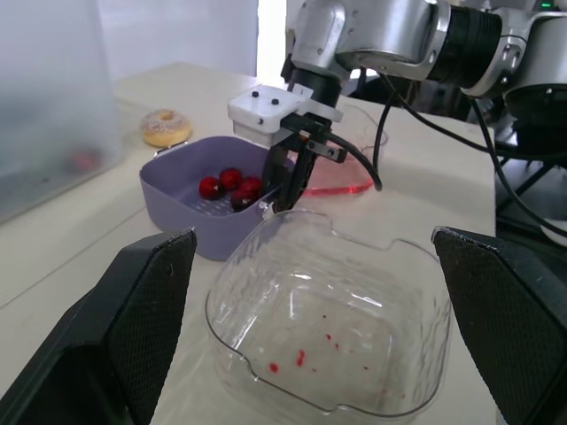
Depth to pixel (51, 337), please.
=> 2.2 inches
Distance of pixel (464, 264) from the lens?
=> 3.4 inches
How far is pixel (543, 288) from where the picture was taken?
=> 2.5 inches
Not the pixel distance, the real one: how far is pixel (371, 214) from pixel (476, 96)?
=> 6.9 inches
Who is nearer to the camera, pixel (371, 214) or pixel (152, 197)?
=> Pixel (152, 197)
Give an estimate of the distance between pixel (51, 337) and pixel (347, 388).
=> 9.5 inches
